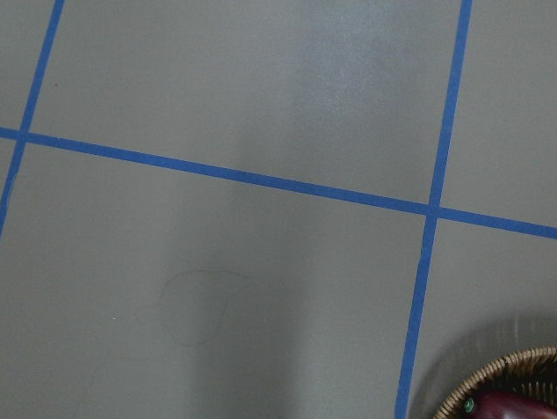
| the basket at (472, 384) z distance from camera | 31.3 centimetres |
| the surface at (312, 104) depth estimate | 38.6 centimetres |
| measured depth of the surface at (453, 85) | 37.9 centimetres |
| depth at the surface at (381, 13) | 39.0 centimetres |
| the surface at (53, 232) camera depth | 39.0 centimetres |
